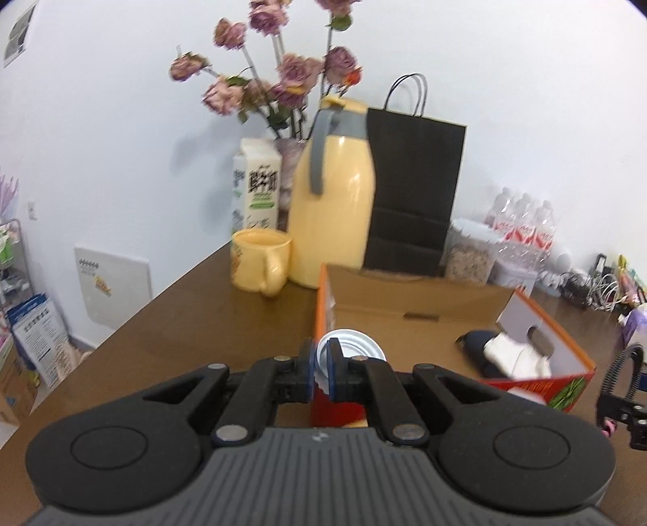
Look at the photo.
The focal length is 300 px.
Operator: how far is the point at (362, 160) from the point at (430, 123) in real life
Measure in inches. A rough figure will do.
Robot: Roughly 8 inches.
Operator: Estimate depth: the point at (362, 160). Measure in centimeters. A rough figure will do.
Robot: Roughly 45 centimeters.
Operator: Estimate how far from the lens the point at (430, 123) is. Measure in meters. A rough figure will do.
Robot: Roughly 0.51 meters.
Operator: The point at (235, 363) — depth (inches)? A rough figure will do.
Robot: Roughly 12 inches.
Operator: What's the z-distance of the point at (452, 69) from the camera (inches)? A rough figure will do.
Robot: Roughly 21 inches.
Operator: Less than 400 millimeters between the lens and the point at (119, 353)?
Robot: Yes.
